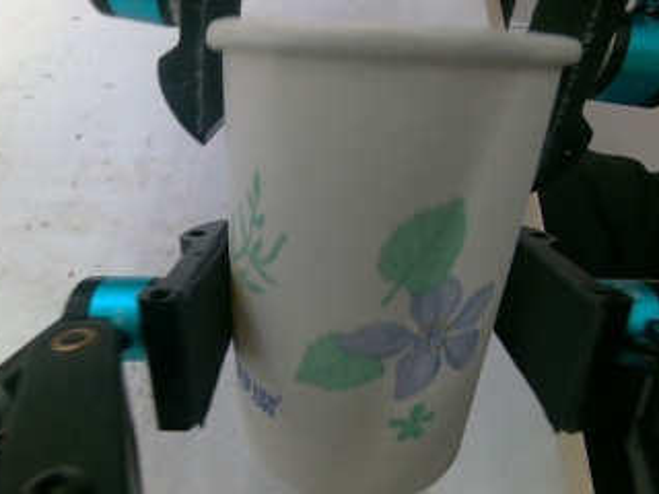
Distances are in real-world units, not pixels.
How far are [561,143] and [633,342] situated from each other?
0.050 metres

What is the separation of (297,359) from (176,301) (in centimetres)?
2.1

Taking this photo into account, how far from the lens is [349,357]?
6.9 centimetres

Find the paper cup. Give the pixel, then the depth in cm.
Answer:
(371, 248), 6.0 cm

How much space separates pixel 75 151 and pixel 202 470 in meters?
0.148

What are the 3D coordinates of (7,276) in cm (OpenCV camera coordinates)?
(-12.7, 1.2, 17.3)

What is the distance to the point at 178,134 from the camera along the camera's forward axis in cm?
20.4

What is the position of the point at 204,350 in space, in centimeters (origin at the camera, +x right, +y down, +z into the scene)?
(-2.2, 1.9, 8.0)

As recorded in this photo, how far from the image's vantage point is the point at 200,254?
0.084m

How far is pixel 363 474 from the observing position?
0.083 m

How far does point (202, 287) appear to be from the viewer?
0.077 m

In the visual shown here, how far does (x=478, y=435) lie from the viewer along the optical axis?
0.498 ft

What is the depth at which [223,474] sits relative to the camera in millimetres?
145

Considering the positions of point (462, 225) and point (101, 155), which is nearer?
point (462, 225)

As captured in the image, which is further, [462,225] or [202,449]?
[202,449]

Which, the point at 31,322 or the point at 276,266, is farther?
the point at 31,322

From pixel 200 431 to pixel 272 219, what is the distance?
115 mm

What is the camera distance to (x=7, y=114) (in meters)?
0.208
